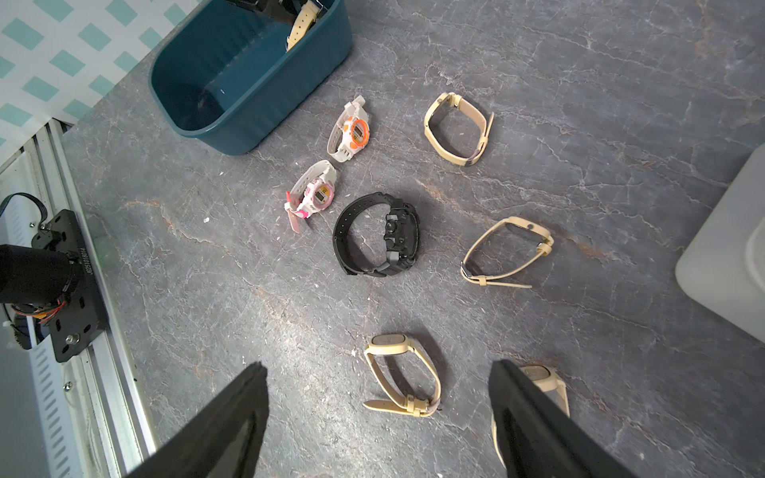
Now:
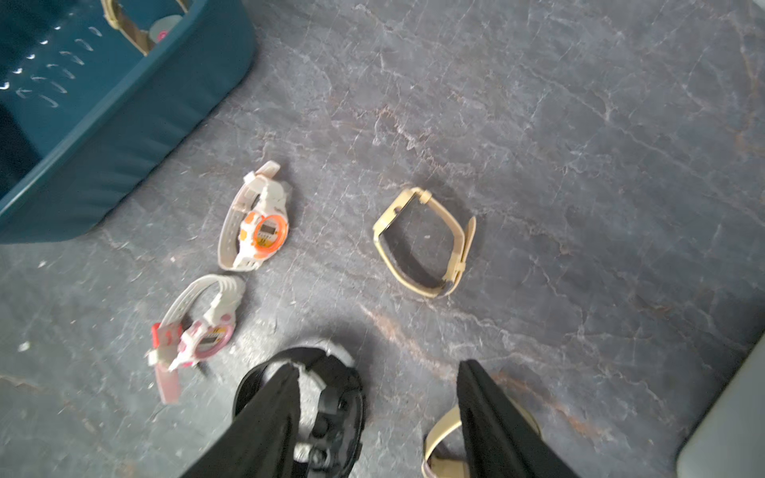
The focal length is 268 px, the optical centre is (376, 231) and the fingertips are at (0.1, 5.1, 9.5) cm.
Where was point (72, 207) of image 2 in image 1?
[242, 135]
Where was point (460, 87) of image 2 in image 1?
[481, 45]
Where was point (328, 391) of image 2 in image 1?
[393, 208]
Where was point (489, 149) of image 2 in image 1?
[503, 77]
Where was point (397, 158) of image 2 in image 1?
[440, 90]
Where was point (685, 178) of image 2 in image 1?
[656, 75]
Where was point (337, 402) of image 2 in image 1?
[400, 212]
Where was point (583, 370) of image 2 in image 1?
[586, 210]
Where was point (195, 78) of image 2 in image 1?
[322, 53]
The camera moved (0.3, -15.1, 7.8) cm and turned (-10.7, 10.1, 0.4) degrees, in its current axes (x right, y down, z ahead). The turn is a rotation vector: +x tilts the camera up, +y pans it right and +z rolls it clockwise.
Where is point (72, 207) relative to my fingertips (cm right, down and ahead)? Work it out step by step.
Same point in image 1: (242, 135)
Lens distortion: small
Without the rotation = (242, 135) rotated by (10.7, -10.1, -0.4) degrees = (157, 58)
Disparity in y = 58 − 207 = -149 px
Pixels from centre = 58 − 231 = -173 px
Depth = (focal length × move down − pixels from centre × move ahead) ÷ disparity = (268 × (-15.1) − (-173) × 7.8) ÷ (-149) = (-4046.8 − (-1349.4)) ÷ (-149) = -2697.4 ÷ (-149) = 18.1 cm
Right of the camera ≈ -20.7 cm
Down from the camera ≈ -1.5 cm
From the fingertips = (right, down, depth) − fingertips = (-20.7, -1.5, 18.1) − (0.1, 5.1, 9.5) = (-20.8, -6.6, 8.6) cm
Between the fingers? no
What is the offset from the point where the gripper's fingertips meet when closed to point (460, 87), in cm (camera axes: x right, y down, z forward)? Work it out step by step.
Same point in image 1: (481, 45)
Lens distortion: small, but non-square pixels can throw off triangulation
Depth ≈ 19.8 cm
Right of the camera ≈ 6.2 cm
Down from the camera ≈ -10.0 cm
From the fingertips = (right, down, depth) − fingertips = (6.2, -10.0, 19.8) − (0.1, 5.1, 9.5) = (6.1, -15.1, 10.3) cm
Between the fingers? no
